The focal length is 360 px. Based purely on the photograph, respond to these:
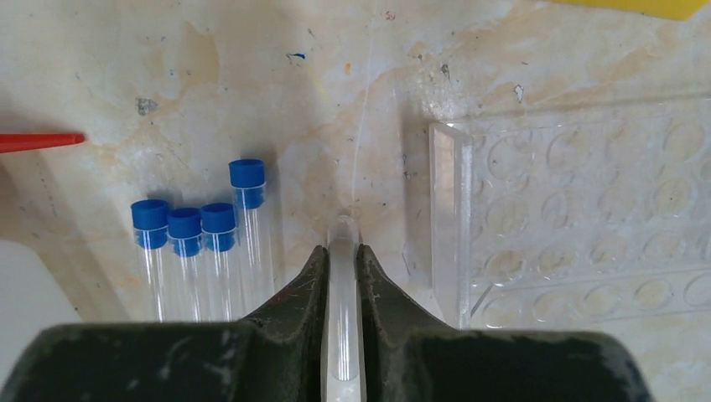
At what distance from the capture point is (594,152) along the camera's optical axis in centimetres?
14.6

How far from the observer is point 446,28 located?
12.8 cm

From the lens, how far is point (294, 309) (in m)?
0.083

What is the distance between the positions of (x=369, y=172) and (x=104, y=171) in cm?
10.2

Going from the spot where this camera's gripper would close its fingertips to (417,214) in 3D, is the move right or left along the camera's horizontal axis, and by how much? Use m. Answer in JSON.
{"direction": "right", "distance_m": 0.030}

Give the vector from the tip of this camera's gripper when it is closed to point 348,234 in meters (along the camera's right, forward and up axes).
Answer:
(0.001, 0.003, 0.007)

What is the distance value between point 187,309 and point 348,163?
0.097 m

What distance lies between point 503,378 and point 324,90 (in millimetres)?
119

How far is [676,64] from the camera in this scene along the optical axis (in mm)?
136

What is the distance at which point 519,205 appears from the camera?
0.152m

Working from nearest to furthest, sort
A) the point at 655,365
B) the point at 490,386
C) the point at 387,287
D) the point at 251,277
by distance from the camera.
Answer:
1. the point at 490,386
2. the point at 387,287
3. the point at 251,277
4. the point at 655,365

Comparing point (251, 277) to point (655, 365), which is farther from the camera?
point (655, 365)

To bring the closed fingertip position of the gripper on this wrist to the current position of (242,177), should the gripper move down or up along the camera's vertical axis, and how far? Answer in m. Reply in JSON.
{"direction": "up", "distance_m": 0.030}

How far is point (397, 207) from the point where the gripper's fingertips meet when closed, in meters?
0.028

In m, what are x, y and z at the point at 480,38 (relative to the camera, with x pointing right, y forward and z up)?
(0.045, 0.130, 0.059)

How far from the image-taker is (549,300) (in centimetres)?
16.8

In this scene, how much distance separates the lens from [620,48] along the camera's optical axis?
134 millimetres

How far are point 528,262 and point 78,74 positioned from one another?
193 millimetres

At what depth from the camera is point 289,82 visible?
0.131 metres

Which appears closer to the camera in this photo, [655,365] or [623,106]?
[623,106]

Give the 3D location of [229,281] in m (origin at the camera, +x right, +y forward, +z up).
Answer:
(-0.055, 0.156, -0.034)

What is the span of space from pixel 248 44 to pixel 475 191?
103 millimetres

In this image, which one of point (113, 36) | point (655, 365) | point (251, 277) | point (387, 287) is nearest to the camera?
point (387, 287)

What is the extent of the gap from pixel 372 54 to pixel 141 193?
10.4 cm

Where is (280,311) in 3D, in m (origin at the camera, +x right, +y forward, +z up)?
(-0.017, 0.081, -0.024)

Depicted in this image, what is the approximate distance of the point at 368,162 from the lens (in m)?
0.143

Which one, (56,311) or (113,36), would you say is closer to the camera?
(113,36)
